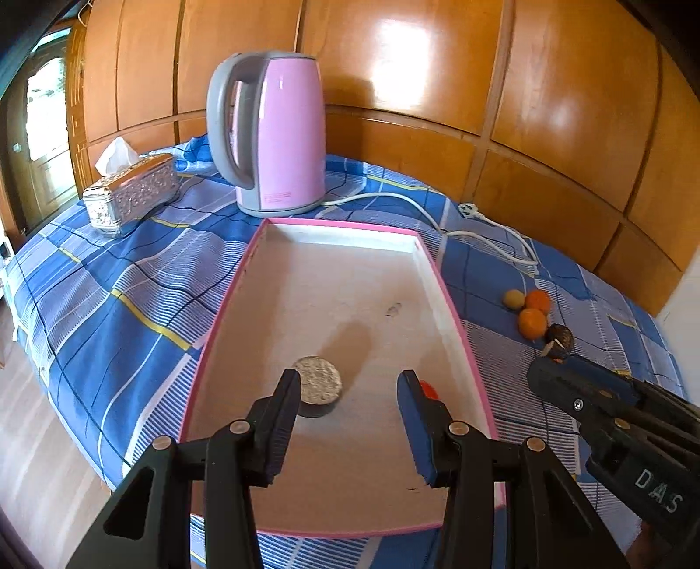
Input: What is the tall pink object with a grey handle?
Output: An electric kettle
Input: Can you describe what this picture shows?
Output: A black gripper reaches over a pale tray with a pink rim on a blue patterned cloth, with a pink kettle, an ornate tissue box and some small round items nearby, in front of a wood-panelled wall.
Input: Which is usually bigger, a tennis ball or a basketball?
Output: A basketball
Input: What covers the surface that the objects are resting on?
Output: A blue patterned cloth
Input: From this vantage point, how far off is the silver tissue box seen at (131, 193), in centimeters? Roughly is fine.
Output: 30 cm
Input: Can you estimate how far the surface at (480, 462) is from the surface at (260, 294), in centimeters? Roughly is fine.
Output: 22 cm
